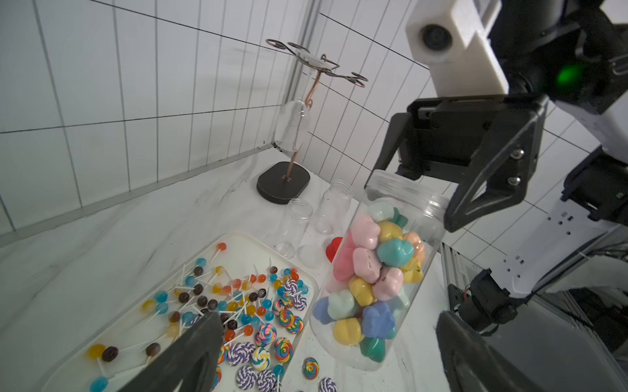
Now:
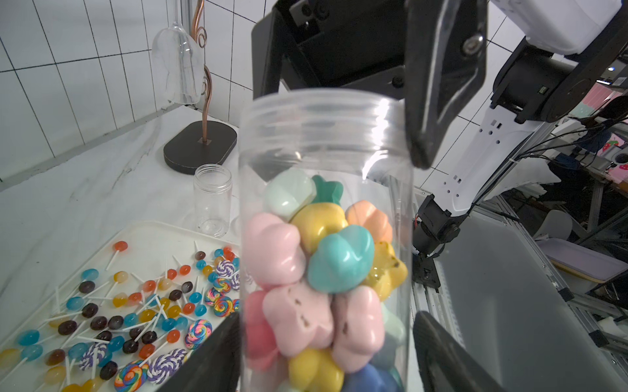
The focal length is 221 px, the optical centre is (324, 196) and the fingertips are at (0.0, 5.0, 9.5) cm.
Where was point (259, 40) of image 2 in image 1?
[393, 129]
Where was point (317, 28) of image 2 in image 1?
[430, 127]
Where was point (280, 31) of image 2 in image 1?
[408, 125]
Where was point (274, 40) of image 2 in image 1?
[402, 131]
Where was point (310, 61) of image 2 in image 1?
[418, 139]
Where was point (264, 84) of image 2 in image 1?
[386, 157]
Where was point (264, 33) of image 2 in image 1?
[397, 126]
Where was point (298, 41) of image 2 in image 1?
[416, 127]
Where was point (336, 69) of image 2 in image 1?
[433, 150]
